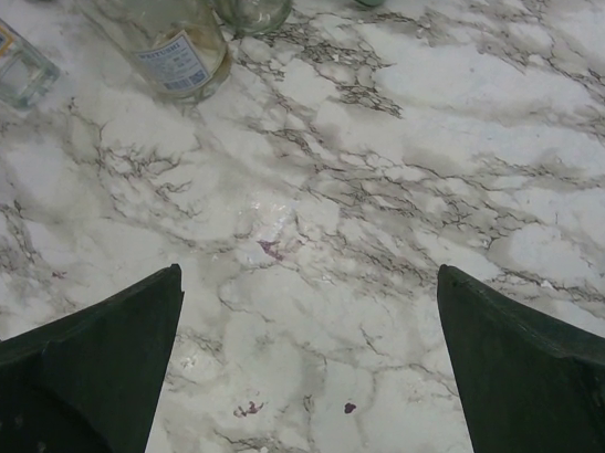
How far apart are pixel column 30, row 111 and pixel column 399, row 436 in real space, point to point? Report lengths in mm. Around 480 millimeters.
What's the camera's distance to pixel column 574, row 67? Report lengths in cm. Roughly 38.0 centimeters.
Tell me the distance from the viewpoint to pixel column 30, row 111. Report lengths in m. Roughly 0.466 meters.
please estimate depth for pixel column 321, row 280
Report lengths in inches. 14.7 inches, roughly.
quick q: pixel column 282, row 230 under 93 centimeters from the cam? Yes.
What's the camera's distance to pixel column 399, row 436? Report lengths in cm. I'd estimate 33.3 centimeters.
